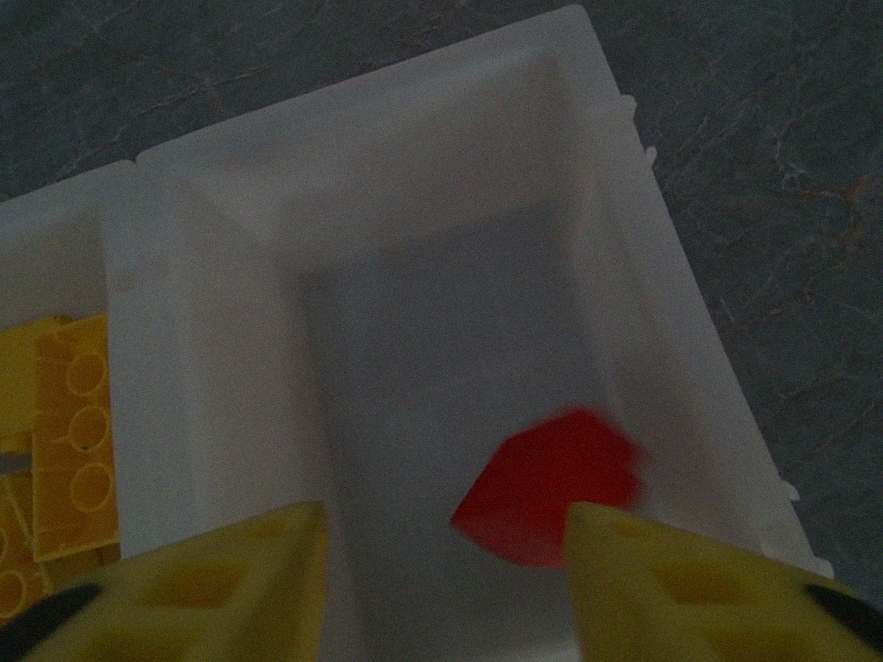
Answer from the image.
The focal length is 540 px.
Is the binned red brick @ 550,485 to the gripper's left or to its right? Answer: right
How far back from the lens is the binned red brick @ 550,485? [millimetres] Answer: ~141 mm
